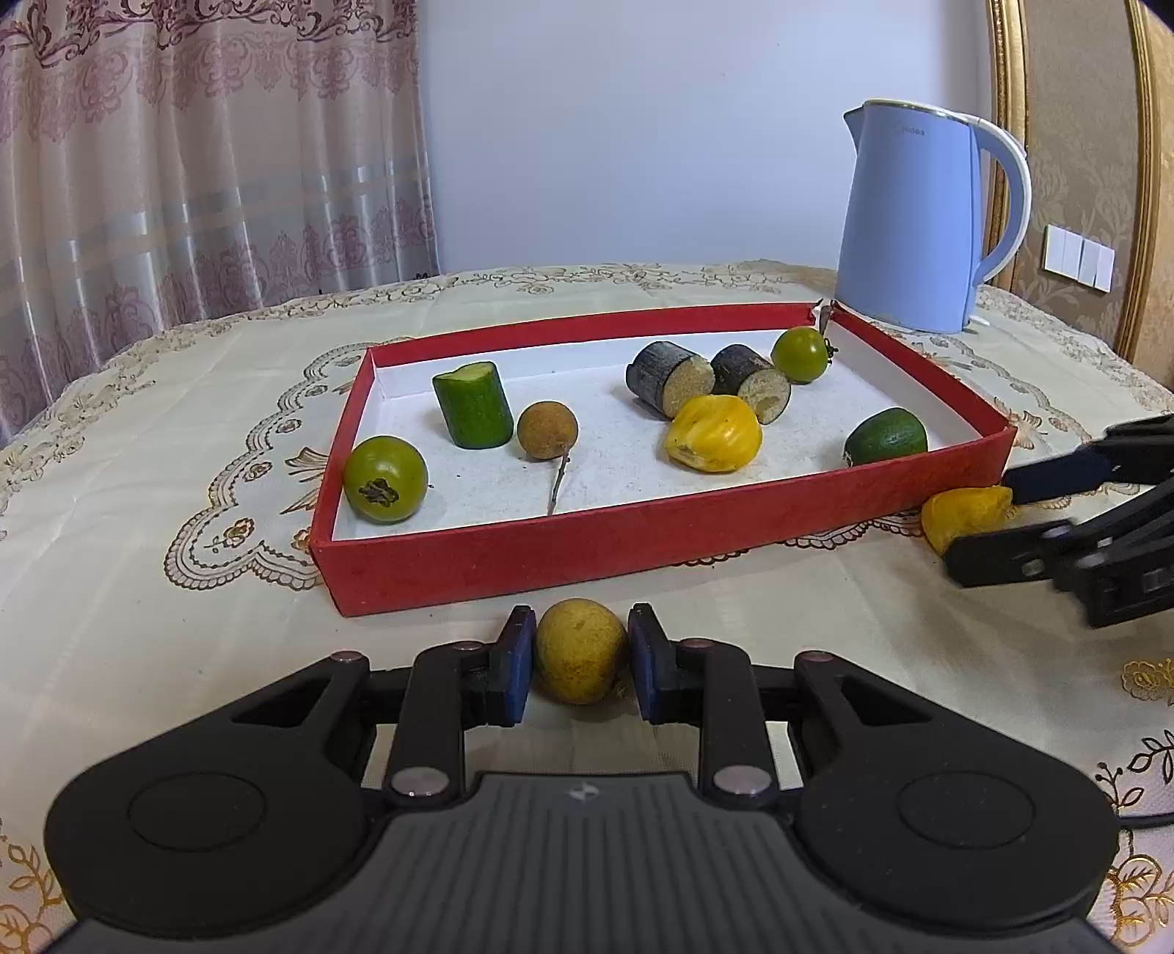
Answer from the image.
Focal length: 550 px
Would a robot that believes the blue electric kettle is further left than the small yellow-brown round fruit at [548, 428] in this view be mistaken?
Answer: yes
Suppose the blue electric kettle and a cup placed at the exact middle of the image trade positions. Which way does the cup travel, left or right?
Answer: right
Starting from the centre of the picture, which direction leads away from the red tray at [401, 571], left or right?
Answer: right
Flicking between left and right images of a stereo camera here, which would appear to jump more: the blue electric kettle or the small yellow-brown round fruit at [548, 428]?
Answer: the small yellow-brown round fruit
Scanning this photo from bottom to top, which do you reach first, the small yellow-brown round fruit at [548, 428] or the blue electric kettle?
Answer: the small yellow-brown round fruit
